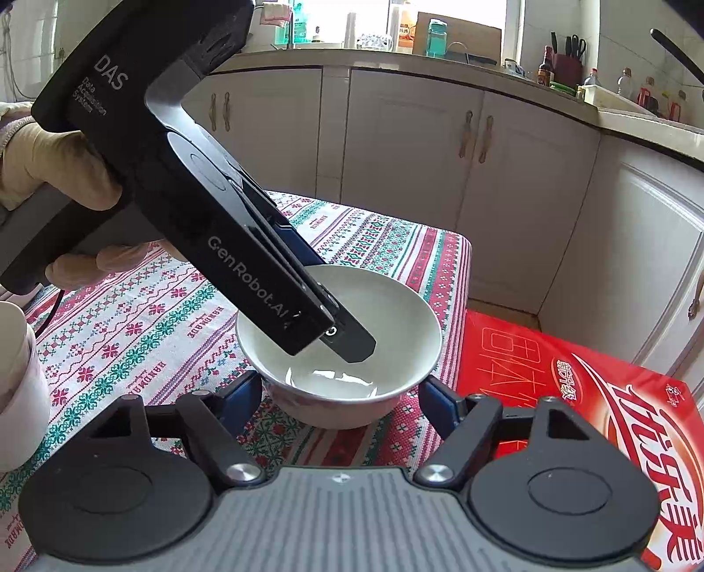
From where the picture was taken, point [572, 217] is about 79.0cm away.
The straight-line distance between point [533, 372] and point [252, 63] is 107.5cm.
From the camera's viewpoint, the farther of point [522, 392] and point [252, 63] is point [252, 63].
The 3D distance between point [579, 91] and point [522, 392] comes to 118.1cm.
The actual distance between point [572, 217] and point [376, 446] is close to 98.4cm.
